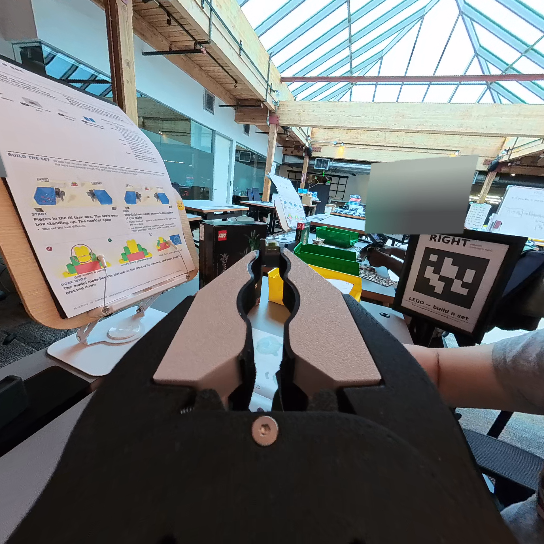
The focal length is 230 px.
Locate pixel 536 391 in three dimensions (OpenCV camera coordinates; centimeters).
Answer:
(37.7, 17.1, 32.5)

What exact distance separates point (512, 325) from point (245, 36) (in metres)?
5.998

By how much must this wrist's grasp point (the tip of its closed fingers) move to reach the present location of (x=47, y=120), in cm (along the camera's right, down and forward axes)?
(-34.5, -21.9, 19.9)

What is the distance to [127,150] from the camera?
17.87 inches

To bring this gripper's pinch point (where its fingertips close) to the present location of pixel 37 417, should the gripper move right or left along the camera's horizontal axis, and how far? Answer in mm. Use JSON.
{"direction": "left", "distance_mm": 342}

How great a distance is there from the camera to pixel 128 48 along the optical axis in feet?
8.063

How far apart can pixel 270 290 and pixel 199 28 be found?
4604 millimetres

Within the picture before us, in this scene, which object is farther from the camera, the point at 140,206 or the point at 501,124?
the point at 501,124

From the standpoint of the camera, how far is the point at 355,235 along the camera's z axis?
6.004 ft

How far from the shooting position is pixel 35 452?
0.293m

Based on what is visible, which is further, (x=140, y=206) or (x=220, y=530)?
(x=140, y=206)

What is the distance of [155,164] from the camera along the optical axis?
50.6 centimetres

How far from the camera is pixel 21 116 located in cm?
32.3

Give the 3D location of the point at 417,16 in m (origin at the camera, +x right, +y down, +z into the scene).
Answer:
(3.061, -5.385, 4.801)

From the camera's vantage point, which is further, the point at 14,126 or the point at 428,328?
the point at 428,328

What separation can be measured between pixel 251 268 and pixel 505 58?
7.925 metres

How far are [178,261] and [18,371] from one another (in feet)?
1.084

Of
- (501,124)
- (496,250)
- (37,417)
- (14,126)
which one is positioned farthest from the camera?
(501,124)

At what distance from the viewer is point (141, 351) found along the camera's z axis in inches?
2.86

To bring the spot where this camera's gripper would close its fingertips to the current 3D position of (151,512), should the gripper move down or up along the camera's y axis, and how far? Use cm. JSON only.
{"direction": "down", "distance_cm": 5.6}

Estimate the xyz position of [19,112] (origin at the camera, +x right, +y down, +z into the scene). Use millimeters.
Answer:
(-357, -226, 323)

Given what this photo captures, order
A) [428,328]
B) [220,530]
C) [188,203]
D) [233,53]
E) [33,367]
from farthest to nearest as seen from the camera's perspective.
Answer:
[233,53]
[188,203]
[428,328]
[33,367]
[220,530]

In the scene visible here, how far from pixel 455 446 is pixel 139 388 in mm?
78

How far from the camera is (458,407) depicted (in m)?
0.415

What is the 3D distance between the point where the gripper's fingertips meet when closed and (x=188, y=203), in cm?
323.5

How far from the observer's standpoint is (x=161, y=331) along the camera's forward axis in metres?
0.079

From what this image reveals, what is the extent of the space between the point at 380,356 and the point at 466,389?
477 mm
